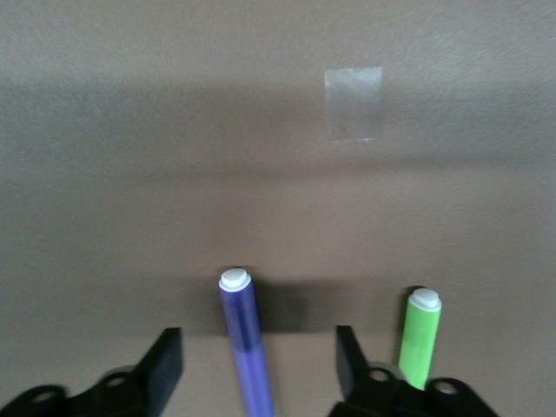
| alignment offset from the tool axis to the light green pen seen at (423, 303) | 0.081 m to the right; 0.017 m up |
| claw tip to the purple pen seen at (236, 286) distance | 0.030 m |
